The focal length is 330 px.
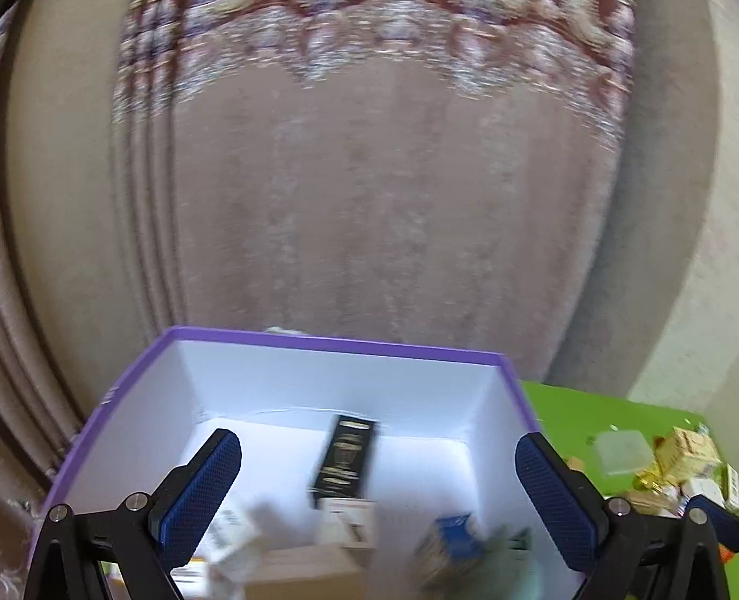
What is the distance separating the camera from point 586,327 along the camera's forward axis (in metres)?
0.568

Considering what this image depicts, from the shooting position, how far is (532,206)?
1.618 ft

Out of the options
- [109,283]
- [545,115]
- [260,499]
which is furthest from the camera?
[109,283]

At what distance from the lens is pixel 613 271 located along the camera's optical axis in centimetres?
49.0

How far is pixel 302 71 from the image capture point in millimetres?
454

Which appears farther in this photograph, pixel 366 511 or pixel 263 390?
pixel 263 390

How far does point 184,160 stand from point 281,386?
0.513 meters

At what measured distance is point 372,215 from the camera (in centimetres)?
56.0

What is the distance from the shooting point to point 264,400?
29.2cm

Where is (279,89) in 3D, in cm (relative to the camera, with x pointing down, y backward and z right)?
(-37.1, -47.8, -15.6)

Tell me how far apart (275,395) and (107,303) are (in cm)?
63.3

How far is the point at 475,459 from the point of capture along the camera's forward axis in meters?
0.269

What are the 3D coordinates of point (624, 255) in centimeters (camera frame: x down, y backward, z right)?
(-9.3, -45.6, 44.8)

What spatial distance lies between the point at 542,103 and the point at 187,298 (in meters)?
0.773

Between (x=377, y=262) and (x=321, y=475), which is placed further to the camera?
(x=377, y=262)

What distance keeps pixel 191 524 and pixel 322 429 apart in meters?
0.246

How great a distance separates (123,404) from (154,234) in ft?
1.854

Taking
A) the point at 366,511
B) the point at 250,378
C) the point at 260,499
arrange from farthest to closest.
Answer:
the point at 250,378 > the point at 260,499 > the point at 366,511

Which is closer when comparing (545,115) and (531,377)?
(545,115)

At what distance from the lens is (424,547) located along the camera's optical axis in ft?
0.627

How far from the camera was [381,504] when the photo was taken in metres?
0.238

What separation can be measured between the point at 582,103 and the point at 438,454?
0.564m

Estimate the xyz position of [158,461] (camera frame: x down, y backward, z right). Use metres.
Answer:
(0.133, -0.217, -0.184)
